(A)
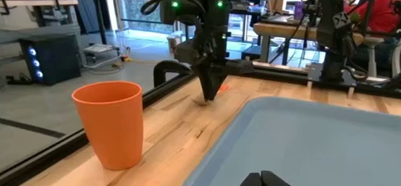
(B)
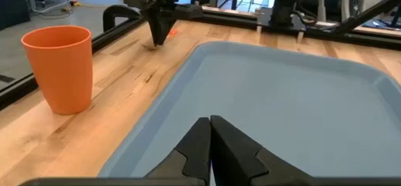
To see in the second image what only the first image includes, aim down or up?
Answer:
Up.
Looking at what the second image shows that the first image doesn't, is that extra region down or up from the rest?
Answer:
Down.
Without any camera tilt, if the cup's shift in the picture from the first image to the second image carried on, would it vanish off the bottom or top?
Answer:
Top.
